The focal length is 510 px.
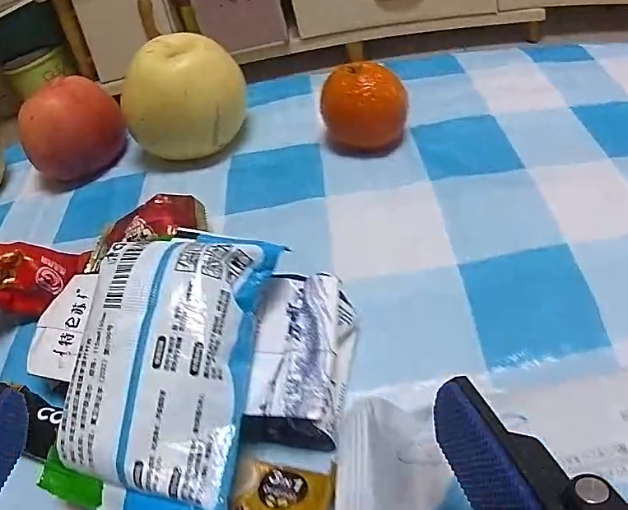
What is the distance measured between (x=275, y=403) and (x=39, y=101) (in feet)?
0.852

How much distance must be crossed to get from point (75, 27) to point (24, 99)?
13.32 inches

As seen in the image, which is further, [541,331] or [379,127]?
[379,127]

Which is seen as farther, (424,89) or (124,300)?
(424,89)

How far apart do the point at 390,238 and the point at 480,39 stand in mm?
1270

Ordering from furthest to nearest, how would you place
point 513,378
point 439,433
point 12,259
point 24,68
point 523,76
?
point 24,68 → point 523,76 → point 12,259 → point 513,378 → point 439,433

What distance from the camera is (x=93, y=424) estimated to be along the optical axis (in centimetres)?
14.4

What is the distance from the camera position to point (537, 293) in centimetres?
20.5

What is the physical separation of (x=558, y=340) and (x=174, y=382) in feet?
0.486

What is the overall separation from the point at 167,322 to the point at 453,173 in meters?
0.179

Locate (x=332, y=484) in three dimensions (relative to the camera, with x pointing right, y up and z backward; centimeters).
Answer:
(0.8, -7.6, -15.6)

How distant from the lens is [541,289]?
0.676 feet

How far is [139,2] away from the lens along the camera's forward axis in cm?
111.8

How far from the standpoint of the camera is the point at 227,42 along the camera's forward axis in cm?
118.8

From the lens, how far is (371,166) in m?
0.280

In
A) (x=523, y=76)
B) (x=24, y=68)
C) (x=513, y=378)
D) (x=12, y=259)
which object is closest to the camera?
(x=513, y=378)

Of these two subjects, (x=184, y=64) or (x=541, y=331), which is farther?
(x=184, y=64)

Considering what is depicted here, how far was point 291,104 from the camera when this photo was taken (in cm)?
34.2

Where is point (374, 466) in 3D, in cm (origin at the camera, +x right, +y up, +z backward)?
(2.1, -6.7, -15.2)

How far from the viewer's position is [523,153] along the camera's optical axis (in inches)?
10.58

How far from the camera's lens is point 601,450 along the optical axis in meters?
0.134

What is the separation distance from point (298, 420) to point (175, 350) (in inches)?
1.80

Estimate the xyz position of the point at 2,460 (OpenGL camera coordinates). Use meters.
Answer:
(-0.062, -0.043, -0.083)
